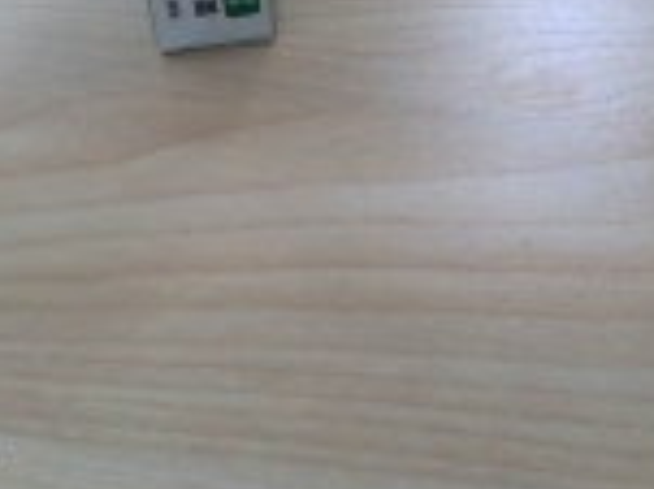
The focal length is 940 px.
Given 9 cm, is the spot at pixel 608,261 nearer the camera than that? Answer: no
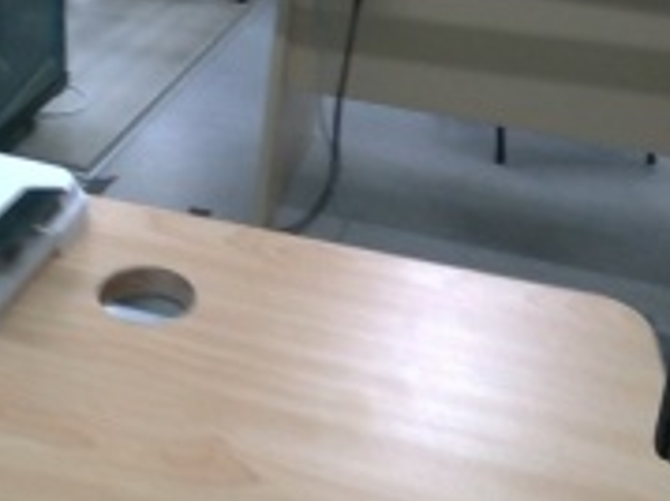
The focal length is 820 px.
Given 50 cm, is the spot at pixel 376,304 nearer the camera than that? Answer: yes
